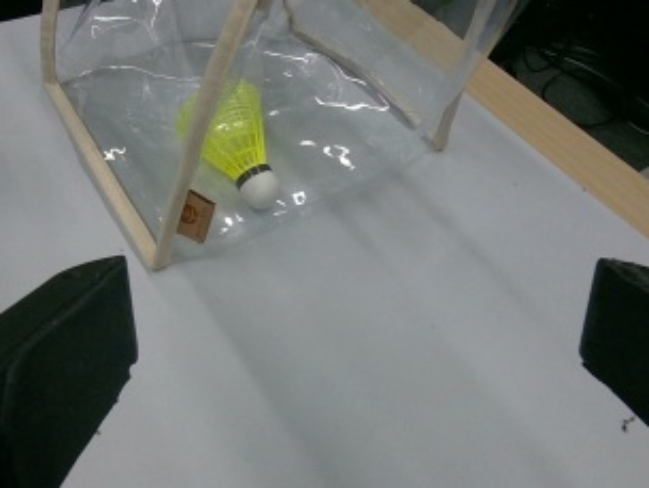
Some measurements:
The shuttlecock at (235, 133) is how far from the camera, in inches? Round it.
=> 12
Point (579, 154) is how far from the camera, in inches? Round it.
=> 17
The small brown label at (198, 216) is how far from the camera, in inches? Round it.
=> 10
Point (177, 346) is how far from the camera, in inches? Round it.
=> 10
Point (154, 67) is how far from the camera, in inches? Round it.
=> 15
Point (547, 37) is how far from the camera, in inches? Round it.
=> 64
